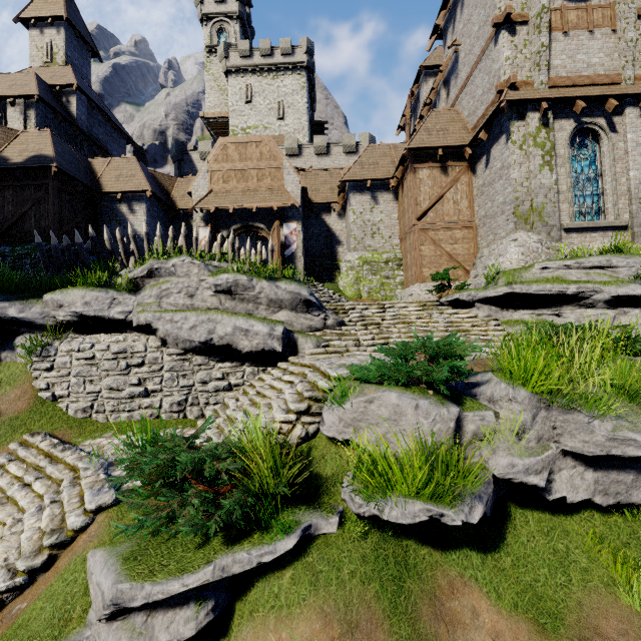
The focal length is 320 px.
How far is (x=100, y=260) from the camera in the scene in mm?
12664

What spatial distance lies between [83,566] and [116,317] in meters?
7.46

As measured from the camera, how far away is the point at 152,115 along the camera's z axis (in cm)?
7819

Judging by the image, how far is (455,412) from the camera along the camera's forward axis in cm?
451

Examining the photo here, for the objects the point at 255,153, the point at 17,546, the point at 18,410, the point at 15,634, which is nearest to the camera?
the point at 15,634

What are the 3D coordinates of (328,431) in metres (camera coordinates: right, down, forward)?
(0.13, 1.89, 5.47)

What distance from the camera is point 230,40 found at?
42656mm

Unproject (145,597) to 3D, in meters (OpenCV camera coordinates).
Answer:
(-1.93, 3.06, 3.54)

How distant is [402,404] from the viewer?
4555 millimetres

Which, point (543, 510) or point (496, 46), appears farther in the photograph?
point (496, 46)

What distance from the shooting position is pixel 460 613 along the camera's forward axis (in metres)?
4.12

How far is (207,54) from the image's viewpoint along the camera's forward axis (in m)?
42.5

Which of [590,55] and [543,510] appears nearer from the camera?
[543,510]

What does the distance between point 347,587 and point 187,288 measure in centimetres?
947

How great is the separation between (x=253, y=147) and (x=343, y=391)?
59.6ft

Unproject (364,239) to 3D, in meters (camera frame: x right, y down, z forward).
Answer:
(2.55, -4.72, 18.78)

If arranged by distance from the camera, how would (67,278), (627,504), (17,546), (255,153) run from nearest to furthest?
(627,504), (17,546), (67,278), (255,153)

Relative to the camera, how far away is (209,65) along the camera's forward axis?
42562 mm

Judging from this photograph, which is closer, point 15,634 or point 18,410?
point 15,634

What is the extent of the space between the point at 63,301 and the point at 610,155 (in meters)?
20.6

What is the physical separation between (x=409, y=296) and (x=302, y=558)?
12851 millimetres

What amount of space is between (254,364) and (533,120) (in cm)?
1420

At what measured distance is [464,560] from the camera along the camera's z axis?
4574 mm
